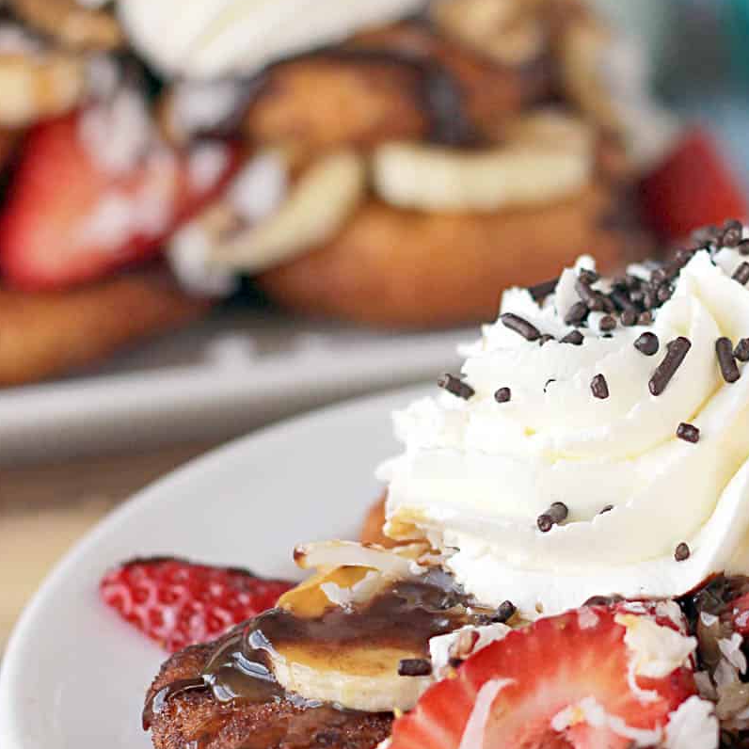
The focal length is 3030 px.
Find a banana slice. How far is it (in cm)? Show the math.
Location: (490, 171)
Opposite edges: (374, 186), (594, 152)
Apparent size = sqrt((594 - 374)^2 + (186 - 152)^2) = 223 px
Real size: about 3.6 cm
Depth = focal length * real size / apparent size = 3030 * 3.6 / 223 = 48.9 cm
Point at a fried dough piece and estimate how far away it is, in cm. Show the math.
Location: (445, 261)
Opposite edges: (268, 292), (634, 234)
Apparent size = sqrt((634 - 268)^2 + (292 - 234)^2) = 371 px
Real size: about 5.9 cm
Depth = focal length * real size / apparent size = 3030 * 5.9 / 371 = 48.2 cm
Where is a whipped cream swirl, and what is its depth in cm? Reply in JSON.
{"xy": [655, 466], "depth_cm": 34.0}
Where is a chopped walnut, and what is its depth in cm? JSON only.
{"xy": [64, 15], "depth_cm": 48.4}
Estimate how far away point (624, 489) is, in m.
0.34
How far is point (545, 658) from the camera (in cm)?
31.4
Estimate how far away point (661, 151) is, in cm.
52.5
